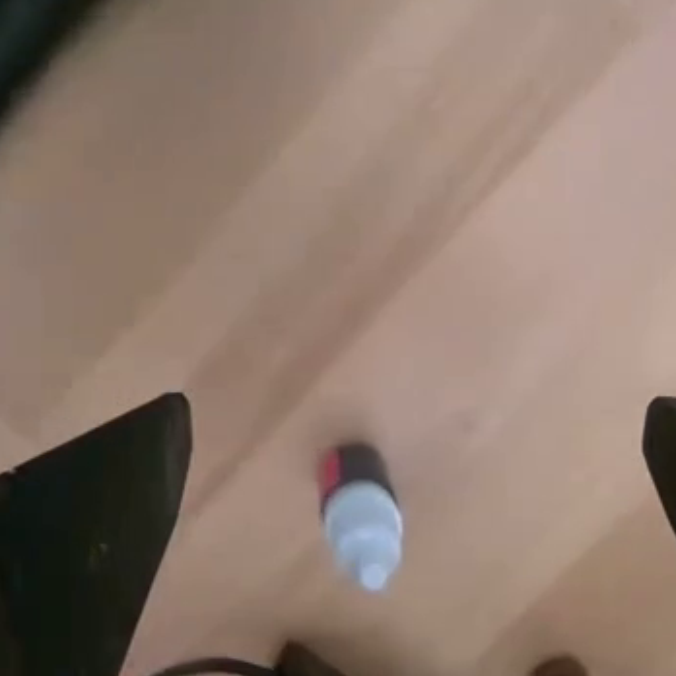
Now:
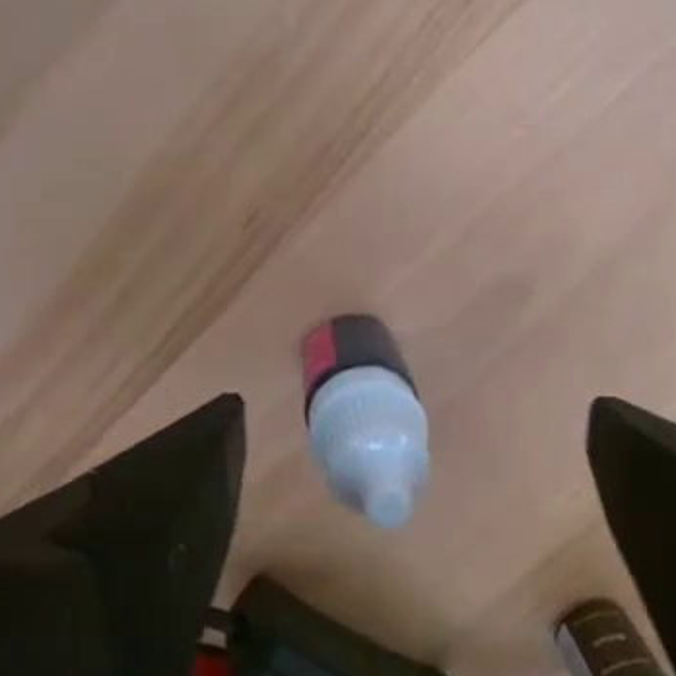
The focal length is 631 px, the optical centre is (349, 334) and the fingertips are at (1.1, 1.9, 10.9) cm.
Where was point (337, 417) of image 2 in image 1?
[344, 521]
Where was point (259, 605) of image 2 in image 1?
[293, 664]
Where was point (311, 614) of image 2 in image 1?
[328, 669]
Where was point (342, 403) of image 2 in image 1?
[347, 510]
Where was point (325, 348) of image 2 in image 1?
[333, 469]
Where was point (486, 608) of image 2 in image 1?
[474, 664]
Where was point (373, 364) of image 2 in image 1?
[365, 478]
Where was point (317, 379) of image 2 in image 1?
[329, 490]
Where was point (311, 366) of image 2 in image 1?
[325, 481]
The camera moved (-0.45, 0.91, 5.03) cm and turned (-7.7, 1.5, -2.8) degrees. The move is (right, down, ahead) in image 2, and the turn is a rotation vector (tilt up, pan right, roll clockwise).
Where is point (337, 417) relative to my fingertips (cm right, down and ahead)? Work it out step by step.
Same point in image 1: (344, 521)
Lens distortion: small
Without the rotation = (344, 521) rotated by (7.7, -1.5, 2.8) degrees = (321, 431)
Shift in x = 321 - 337 = -16 px
Pixels from centre = 321 - 349 = -28 px
Depth = (focal length * move right - pixels from centre * move ahead) / shift = (631 * (-0.45) - (-28) * 5.03) / (-16) = (-283.95 - (-140.84)) / (-16) = -143.11 / (-16) = 8.9 cm
Right of the camera = (x - centre x) * depth / focal length = (337 - 349) * 8.9 / 631 = -0.2 cm
Down from the camera = (y - centre y) * depth / focal length = (417 - 334) * 8.9 / 631 = 1.2 cm
From the fingertips = (right, down, depth) - fingertips = (-0.2, 1.2, 8.9) - (1.1, 1.9, 10.9) = (-1.3, -0.7, -2.0) cm
Is that point where the fingertips would close? maybe
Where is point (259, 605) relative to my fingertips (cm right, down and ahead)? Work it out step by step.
Same point in image 1: (293, 664)
Lens distortion: small
Without the rotation = (293, 664) rotated by (7.7, -1.5, 2.8) degrees = (267, 560)
Shift in y = 560 - 605 = -45 px
Pixels from centre = 560 - 334 = 226 px
Depth = (focal length * move down - pixels from centre * move ahead) / shift = (631 * 0.91 - 226 * 5.03) / (-45) = (574.21 - 1136.78) / (-45) = -562.57 / (-45) = 12.5 cm
Right of the camera = (x - centre x) * depth / focal length = (259 - 349) * 12.5 / 631 = -1.8 cm
Down from the camera = (y - centre y) * depth / focal length = (605 - 334) * 12.5 / 631 = 5.4 cm
From the fingertips = (right, down, depth) - fingertips = (-1.8, 5.4, 12.5) - (1.1, 1.9, 10.9) = (-2.9, 3.5, 1.6) cm
Is that point where the fingertips would close? no
